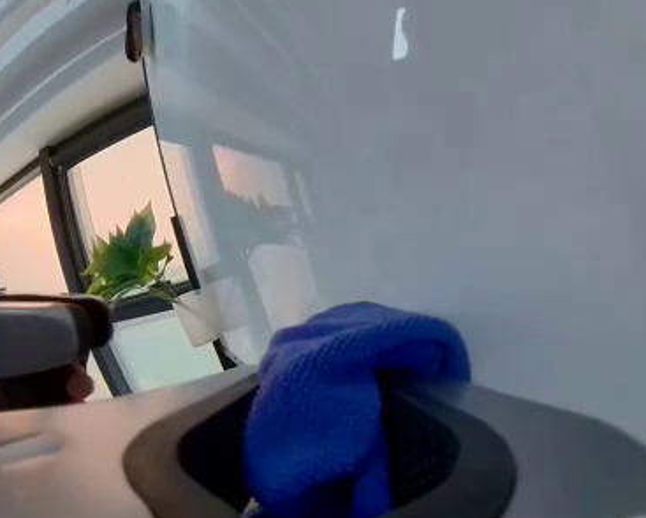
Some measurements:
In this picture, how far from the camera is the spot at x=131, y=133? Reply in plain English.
Depth: 38.8 inches.
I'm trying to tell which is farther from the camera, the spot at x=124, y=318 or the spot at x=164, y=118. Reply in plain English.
The spot at x=124, y=318 is the more distant one.
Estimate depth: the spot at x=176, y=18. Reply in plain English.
Looks like 10.1 inches.
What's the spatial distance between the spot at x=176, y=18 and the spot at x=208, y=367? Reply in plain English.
Somewhere around 51.8 inches.
